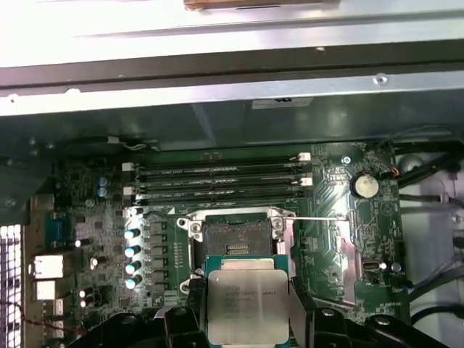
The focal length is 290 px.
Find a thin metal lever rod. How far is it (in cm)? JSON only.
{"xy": [306, 218], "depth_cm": 24.7}
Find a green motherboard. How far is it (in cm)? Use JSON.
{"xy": [87, 225], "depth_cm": 25.3}
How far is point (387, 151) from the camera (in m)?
0.252
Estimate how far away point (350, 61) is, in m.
0.104
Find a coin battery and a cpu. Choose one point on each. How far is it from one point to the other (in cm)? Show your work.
Coin battery: at (363, 185), depth ≈ 24.5 cm
Cpu: at (246, 299), depth ≈ 15.1 cm
Difference in the image plane ≈ 11.9 cm
Depth difference = 24.5 - 15.1 = 9.4 cm
Total distance = √(difference in the image plane² + depth difference²) = √(11.9² + 9.4²) = 15.2 cm
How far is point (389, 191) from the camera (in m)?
0.250
